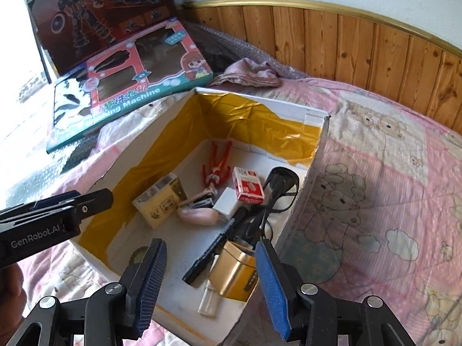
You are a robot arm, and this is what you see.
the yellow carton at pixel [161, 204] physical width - 7.5cm
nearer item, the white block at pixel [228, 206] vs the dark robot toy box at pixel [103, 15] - the white block
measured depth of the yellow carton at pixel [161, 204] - 33.4cm
